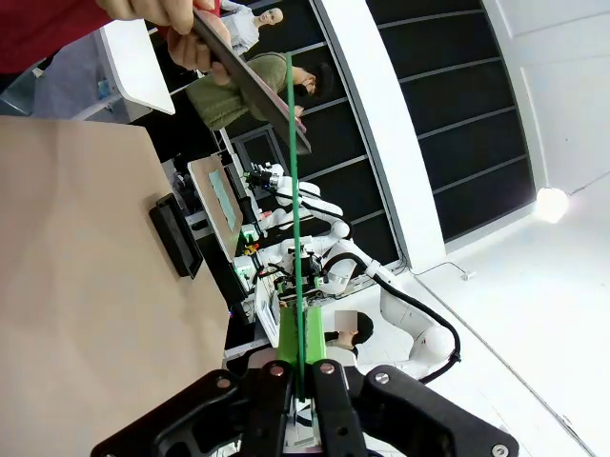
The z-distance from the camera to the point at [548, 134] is 435.5 centimetres.
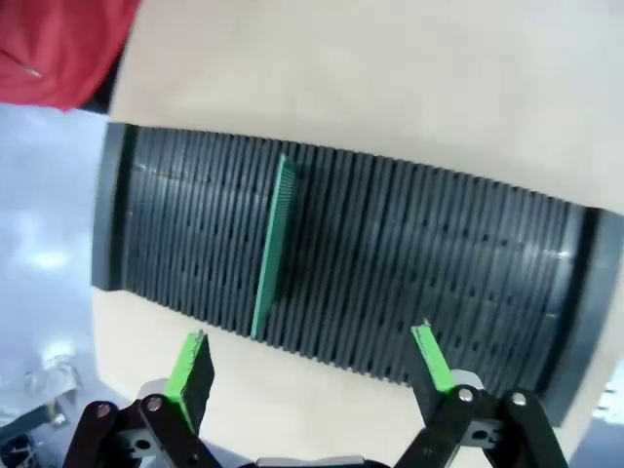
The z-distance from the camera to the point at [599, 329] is 20.2 centimetres.
